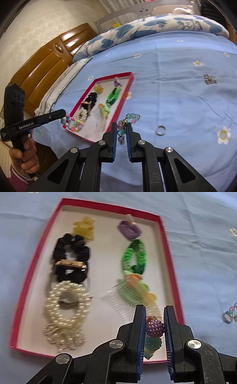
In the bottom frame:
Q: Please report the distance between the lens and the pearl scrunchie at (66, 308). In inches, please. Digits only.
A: 8.7
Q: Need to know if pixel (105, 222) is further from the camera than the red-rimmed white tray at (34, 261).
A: Yes.
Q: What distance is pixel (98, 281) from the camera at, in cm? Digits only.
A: 26.1
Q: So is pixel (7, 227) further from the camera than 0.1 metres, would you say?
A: Yes.
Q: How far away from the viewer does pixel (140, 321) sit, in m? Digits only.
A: 0.100
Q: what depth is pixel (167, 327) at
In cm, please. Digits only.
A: 9.4
